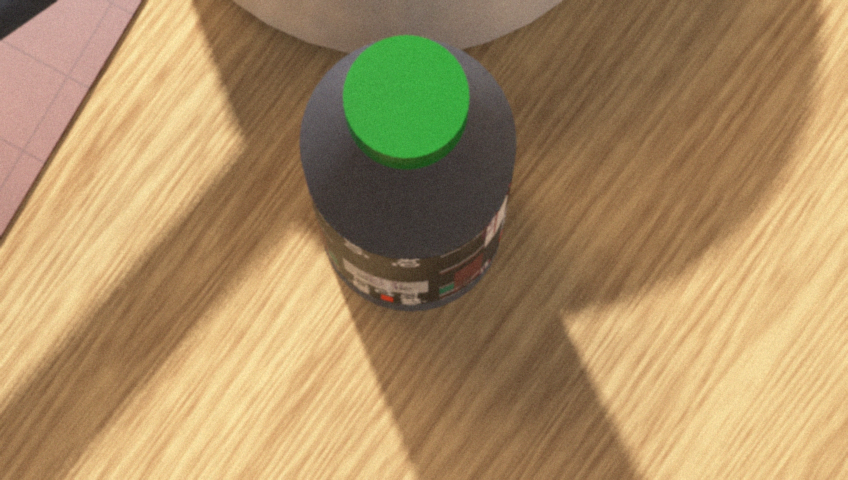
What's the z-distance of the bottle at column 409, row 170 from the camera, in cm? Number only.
52.3

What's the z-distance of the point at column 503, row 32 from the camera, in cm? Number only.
66.7

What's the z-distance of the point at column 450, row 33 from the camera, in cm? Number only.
64.6

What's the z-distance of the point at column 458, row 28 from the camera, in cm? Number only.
64.3

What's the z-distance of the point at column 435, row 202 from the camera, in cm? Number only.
53.5

